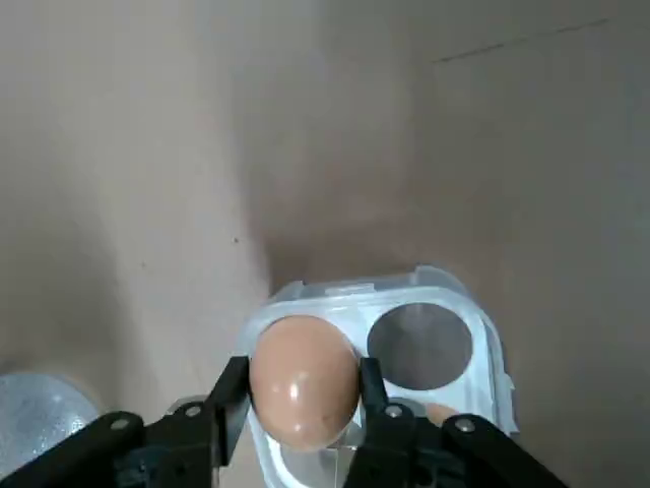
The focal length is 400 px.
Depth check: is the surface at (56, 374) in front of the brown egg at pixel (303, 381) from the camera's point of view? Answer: no
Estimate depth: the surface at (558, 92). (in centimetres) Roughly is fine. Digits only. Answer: 15
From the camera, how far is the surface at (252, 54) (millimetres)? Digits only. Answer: 163
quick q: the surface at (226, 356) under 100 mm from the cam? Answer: no
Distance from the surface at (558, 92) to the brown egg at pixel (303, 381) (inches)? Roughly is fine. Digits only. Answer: 6
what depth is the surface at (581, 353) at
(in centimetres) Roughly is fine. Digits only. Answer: 17
